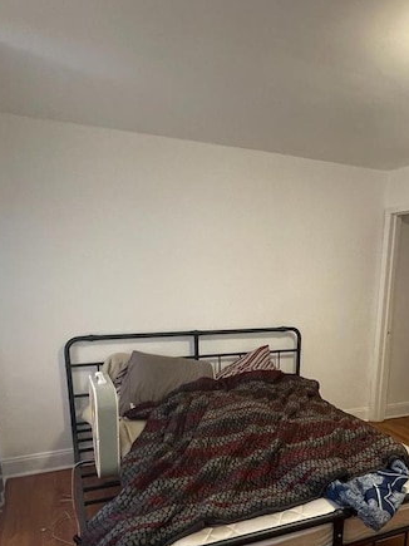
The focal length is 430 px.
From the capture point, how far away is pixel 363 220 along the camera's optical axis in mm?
4019

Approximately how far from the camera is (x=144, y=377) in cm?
301

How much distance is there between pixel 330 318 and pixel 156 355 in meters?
1.74

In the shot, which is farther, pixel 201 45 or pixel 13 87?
pixel 13 87

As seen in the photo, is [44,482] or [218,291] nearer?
[44,482]

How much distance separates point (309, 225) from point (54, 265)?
2.09 metres

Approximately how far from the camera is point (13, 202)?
321 centimetres

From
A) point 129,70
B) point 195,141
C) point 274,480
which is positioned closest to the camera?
point 274,480

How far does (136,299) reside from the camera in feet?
11.3

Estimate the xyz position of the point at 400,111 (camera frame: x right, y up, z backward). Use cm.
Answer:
(115, 89, -263)

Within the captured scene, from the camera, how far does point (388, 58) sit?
6.71 feet

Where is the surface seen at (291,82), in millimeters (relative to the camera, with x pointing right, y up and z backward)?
(458, 900, -2371)

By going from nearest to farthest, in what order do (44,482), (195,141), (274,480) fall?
1. (274,480)
2. (44,482)
3. (195,141)

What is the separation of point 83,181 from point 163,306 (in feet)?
3.33

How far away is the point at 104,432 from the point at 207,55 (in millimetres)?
1782

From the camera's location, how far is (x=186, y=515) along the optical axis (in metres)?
1.57

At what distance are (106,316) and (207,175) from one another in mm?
1341

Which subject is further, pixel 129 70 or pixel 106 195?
pixel 106 195

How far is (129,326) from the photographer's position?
3415 mm

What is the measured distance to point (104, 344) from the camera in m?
3.36

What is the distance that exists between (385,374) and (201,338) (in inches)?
77.2

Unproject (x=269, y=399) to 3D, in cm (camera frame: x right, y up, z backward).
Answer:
(43, -85, -272)

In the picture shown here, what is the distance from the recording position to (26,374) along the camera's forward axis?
10.5 feet
